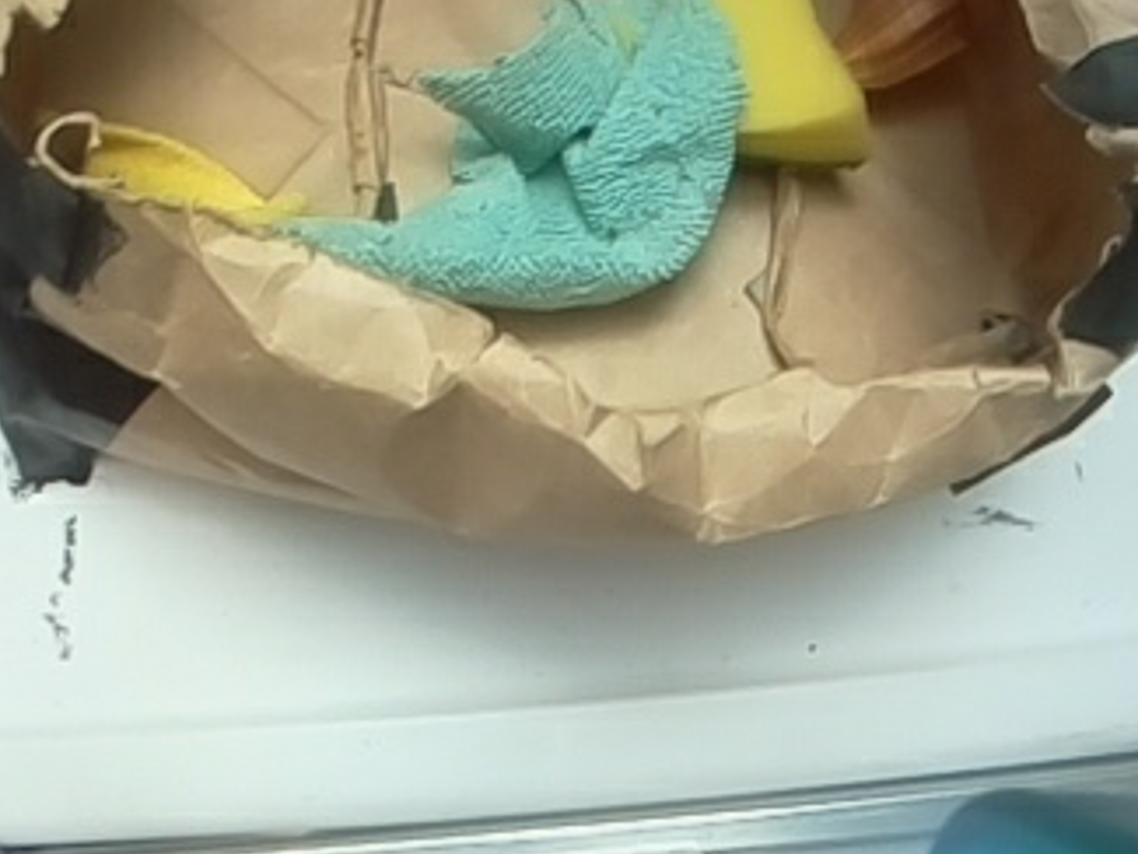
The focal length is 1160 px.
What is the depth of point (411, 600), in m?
0.291
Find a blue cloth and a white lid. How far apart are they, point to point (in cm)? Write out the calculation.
Blue cloth: pixel (583, 162), depth ≈ 27.9 cm
White lid: pixel (530, 656), depth ≈ 28.9 cm
Difference across the image ≈ 12.1 cm
Depth difference = 28.9 − 27.9 = 1.0 cm
Straight-line distance = √(difference across the image² + depth difference²) = √(12.1² + 1.0²) = 12.1 cm
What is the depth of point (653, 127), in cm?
27.1
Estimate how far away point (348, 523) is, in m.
0.293
